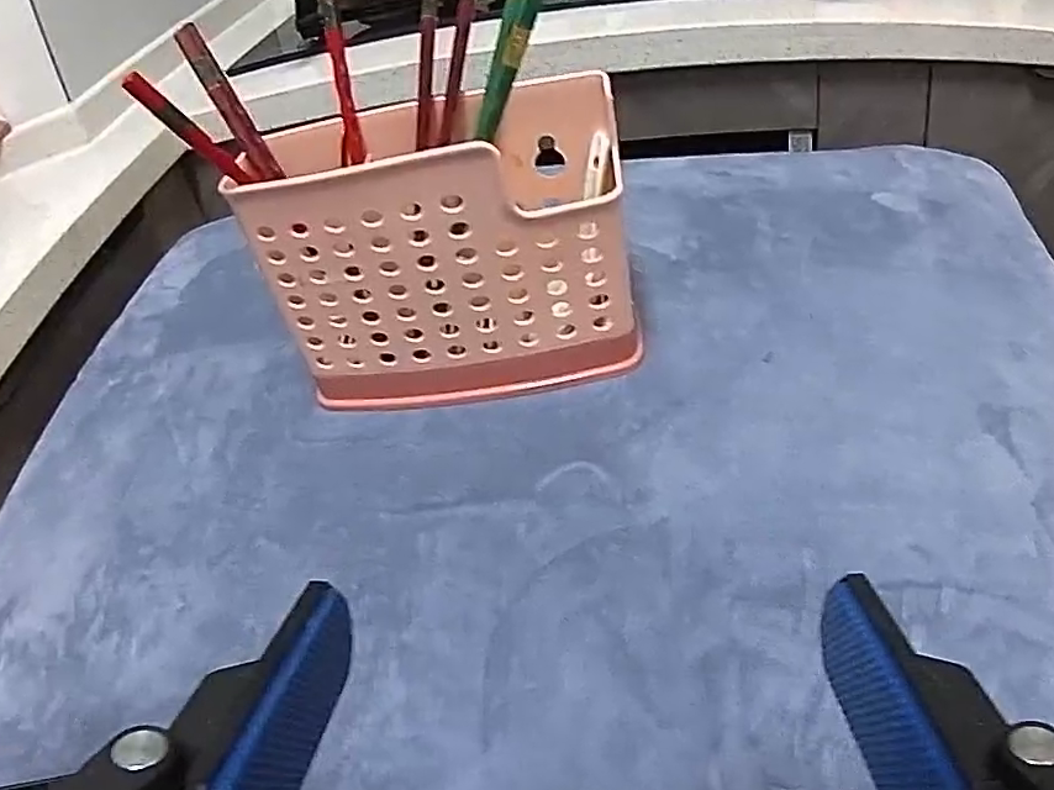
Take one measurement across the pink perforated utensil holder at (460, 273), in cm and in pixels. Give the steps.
Actual size ≈ 15.9 cm
Opposite edges: (409, 103), (461, 401)
Size in the image = √((461 - 409)² + (401 - 103)²) = 303 px
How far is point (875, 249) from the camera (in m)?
0.455
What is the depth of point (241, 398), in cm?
43.8
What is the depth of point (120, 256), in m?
0.633
